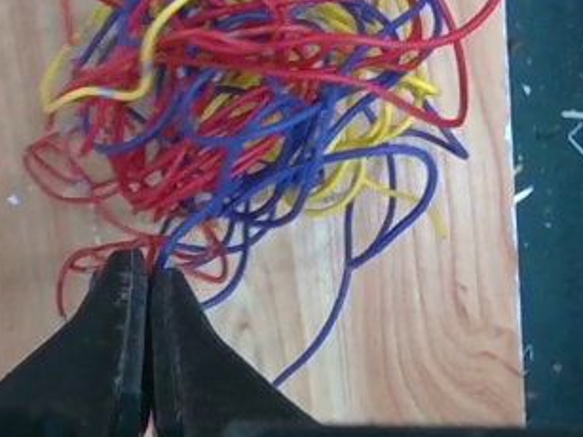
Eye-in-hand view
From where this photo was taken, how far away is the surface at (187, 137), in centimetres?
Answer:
It's 18.0 centimetres away.
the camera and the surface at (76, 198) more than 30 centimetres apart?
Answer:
no
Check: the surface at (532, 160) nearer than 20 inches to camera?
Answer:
yes
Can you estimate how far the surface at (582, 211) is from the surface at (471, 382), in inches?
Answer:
Roughly 2.4 inches.
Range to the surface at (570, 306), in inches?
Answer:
It's about 10.5 inches away.
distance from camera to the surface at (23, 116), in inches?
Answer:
That's 8.4 inches.
